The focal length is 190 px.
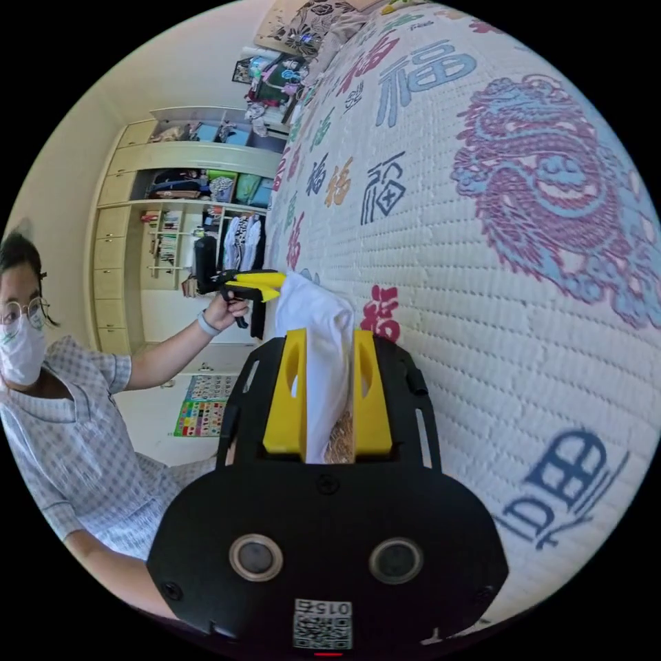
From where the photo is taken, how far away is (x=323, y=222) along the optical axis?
24.6cm

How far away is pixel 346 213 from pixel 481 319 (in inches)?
7.11

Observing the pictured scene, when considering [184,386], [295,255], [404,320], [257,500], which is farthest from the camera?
[184,386]

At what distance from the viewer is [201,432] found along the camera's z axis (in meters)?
1.387

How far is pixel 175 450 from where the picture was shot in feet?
3.600

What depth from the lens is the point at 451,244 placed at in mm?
93

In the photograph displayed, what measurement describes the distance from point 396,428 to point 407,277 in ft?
0.330

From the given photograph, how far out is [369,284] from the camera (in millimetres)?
163

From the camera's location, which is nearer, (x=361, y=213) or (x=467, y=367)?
(x=467, y=367)

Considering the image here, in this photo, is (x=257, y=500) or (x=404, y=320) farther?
(x=404, y=320)

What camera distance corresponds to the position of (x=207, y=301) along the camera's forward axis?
268.2cm

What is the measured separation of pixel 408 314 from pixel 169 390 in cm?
261.5

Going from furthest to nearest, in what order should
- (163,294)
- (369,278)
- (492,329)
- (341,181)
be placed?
(163,294) → (341,181) → (369,278) → (492,329)

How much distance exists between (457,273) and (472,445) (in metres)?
0.096

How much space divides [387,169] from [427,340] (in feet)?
0.500

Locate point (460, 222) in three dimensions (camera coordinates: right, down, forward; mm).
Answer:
(74, -64, 85)

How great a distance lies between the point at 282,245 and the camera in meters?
0.475

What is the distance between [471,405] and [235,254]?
0.983 metres

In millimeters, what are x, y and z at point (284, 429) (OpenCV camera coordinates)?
(-17, 34, 64)

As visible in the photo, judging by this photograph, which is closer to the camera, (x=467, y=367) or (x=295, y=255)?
(x=467, y=367)

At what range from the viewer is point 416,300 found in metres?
0.120

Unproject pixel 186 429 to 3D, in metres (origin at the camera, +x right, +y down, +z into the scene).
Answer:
(-1.327, 0.864, 1.338)

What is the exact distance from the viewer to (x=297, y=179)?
0.419 m
